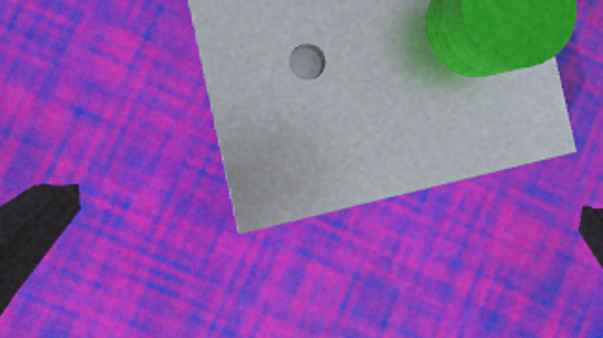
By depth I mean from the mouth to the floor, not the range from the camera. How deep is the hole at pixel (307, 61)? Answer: 0.5 inches
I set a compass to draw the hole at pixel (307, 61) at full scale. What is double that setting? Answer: 0.6 inches
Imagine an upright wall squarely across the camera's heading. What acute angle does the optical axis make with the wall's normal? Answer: 83°
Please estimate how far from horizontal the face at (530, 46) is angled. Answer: 0°
